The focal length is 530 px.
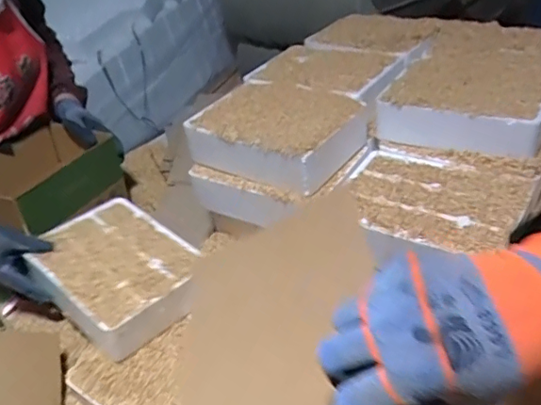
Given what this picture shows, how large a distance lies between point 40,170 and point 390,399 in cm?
107.9

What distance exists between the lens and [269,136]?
0.756m

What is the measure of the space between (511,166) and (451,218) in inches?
5.55

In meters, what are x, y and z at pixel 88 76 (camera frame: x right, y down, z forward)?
(-0.618, -0.427, 1.782)

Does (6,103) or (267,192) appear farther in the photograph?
(6,103)

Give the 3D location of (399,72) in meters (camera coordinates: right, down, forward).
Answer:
(0.214, -0.215, 0.873)

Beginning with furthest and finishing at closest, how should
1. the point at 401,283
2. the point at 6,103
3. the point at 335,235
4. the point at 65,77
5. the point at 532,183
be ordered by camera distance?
the point at 65,77 → the point at 6,103 → the point at 532,183 → the point at 335,235 → the point at 401,283

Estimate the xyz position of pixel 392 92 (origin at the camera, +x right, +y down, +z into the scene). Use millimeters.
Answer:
(189, -170, 815)

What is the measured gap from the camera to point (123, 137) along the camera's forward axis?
1.899 meters

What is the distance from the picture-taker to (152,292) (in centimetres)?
72.7

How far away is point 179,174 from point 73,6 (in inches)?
39.16

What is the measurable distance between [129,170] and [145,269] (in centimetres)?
54.0

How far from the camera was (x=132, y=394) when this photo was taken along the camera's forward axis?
2.244 feet

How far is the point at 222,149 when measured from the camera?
0.799 meters

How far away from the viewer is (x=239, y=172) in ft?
2.647

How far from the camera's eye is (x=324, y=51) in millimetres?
1005

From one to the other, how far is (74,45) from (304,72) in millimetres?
1169

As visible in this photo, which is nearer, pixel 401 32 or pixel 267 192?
pixel 267 192

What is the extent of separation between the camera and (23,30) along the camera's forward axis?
102.4cm

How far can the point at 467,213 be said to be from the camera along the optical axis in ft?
2.262

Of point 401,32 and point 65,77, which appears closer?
point 401,32

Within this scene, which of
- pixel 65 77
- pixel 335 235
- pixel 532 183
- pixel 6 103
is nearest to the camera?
pixel 335 235

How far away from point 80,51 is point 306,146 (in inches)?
53.19
